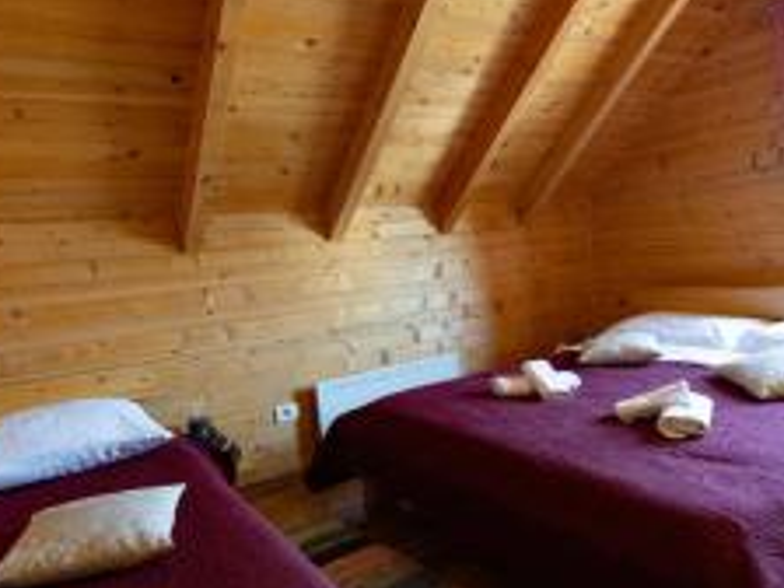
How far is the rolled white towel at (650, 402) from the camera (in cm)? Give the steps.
Edge pixels: (612, 415), (690, 388)
Physical size: about 28.1 cm
Size in the image = sqrt((690 - 612)^2 + (415 - 388)^2) = 83 px
Focal length: about 640 px
Distance from the camera = focal length * physical size / size in the image = 640 * 28.1 / 83 = 216.7 cm
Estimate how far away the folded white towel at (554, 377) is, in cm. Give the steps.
Edge pixels: (520, 366), (575, 391)
Physical size: about 25.1 cm
Size in the image = sqrt((575 - 520)^2 + (391 - 366)^2) = 60 px
Distance from the camera = focal length * physical size / size in the image = 640 * 25.1 / 60 = 267.7 cm
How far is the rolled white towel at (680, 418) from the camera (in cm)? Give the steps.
Edge pixels: (654, 419), (713, 419)
Physical size: about 18.7 cm
Size in the image = 713 - 654 = 59 px
Distance from the camera = focal length * physical size / size in the image = 640 * 18.7 / 59 = 202.8 cm
